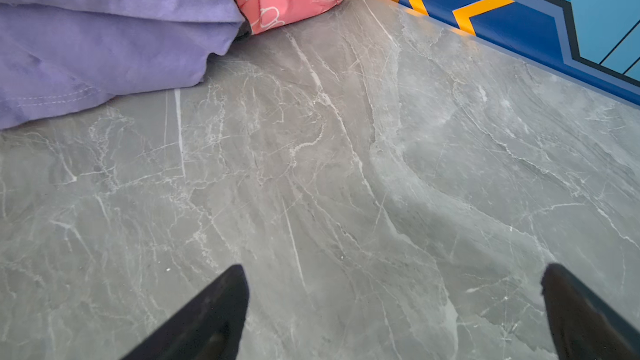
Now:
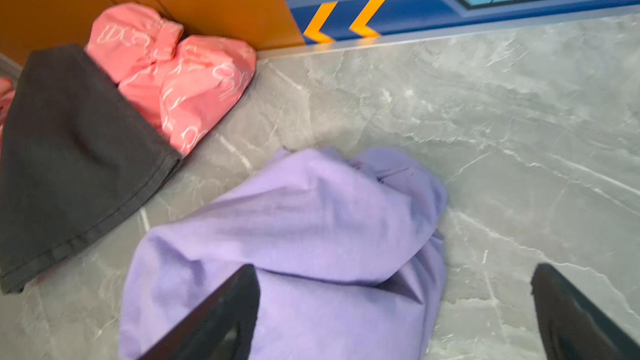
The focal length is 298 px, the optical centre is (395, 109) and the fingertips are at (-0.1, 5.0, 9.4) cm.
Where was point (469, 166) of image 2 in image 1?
[561, 207]
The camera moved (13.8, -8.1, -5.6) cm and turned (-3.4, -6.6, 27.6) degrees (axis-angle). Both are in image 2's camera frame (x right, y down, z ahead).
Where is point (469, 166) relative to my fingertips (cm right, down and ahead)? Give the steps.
Match in image 1: (561, 207)
Lens distortion: small
Without the rotation = (561, 207) rotated by (3.4, 6.6, -27.6) degrees = (631, 93)
Parallax in x = 631 - 469 = 162 px
Pixels from centre = 631 - 395 = 236 px
Depth = (focal length * move right - pixels from centre * move ahead) / parallax = (298 * 13.8 - 236 * (-5.6)) / 162 = (4112.4 - (-1321.6)) / 162 = 5434 / 162 = 33.5 cm
Right of the camera ~ 8.3 cm
Down from the camera ~ 6.1 cm
Offset = (right, down, depth) - fingertips = (8.3, 6.1, 33.5) - (-0.1, 5.0, 9.4) = (8.4, 1.1, 24.1) cm
Between the fingers? no
